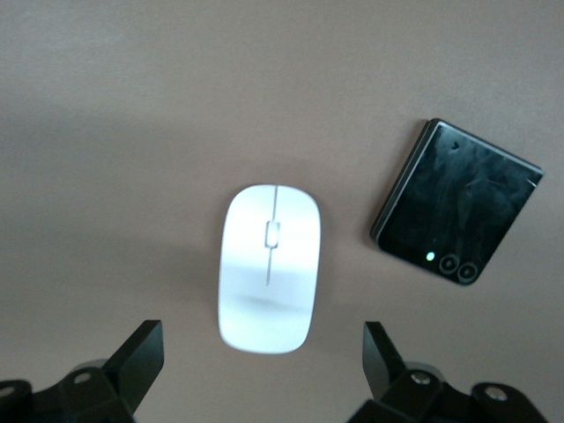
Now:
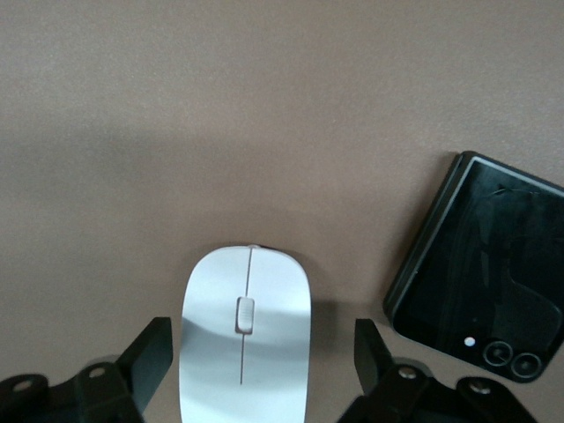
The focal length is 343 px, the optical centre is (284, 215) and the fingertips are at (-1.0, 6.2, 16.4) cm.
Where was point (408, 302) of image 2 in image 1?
[389, 226]
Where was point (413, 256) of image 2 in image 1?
[394, 194]
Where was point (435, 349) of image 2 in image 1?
[407, 261]
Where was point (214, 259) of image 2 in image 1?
[248, 193]
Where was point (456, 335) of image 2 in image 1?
[421, 251]
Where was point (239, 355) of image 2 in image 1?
[266, 263]
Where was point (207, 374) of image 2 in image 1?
[241, 278]
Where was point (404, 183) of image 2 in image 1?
[388, 141]
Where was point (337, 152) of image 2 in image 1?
[341, 116]
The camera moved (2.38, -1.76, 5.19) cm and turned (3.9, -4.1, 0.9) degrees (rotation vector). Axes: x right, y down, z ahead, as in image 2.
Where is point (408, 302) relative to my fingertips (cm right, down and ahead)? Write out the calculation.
In image 1: (389, 226)
Lens distortion: small
Corrected for the turn = (389, 226) rotated by (-3.9, 4.1, -0.9) degrees = (417, 248)
Parallax in y = 248 − 302 = -54 px
Pixels from centre = 248 − 215 = 33 px
Depth = (focal length × move down − pixels from centre × move ahead) / parallax = (343 × (-1.76) − 33 × 5.19) / (-54) = (-603.68 − 171.27) / (-54) = -774.95 / (-54) = 14.4 cm
Right of the camera = (x − centre x) × depth / focal length = (408 − 284) × 14.4 / 343 = 5.2 cm
Down from the camera = (y − centre y) × depth / focal length = (302 − 215) × 14.4 / 343 = 3.7 cm
From the fingertips = (right, down, depth) − fingertips = (5.2, 3.7, 14.4) − (-1.0, 6.2, 16.4) = (6.2, -2.5, -2.0) cm
Would closing now pinch that exact spot? no
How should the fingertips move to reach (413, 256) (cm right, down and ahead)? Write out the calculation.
In image 1: (394, 194)
Lens distortion: small
Corrected for the turn = (394, 194) rotated by (-3.9, 4.1, -0.9) degrees = (421, 215)
Parallax in y = 215 − 256 = -41 px
Pixels from centre = 215 − 215 = 0 px
Depth = (focal length × move down − pixels from centre × move ahead) / parallax = (343 × (-1.76) − 0 × 5.19) / (-41) = (-603.68 − 0) / (-41) = -603.68 / (-41) = 14.7 cm
Right of the camera = (x − centre x) × depth / focal length = (413 − 284) × 14.7 / 343 = 5.5 cm
Down from the camera = (y − centre y) × depth / focal length = (256 − 215) × 14.7 / 343 = 1.8 cm
From the fingertips = (right, down, depth) − fingertips = (5.5, 1.8, 14.7) − (-1.0, 6.2, 16.4) = (6.5, -4.4, -1.7) cm
Would closing now pinch that exact spot? no
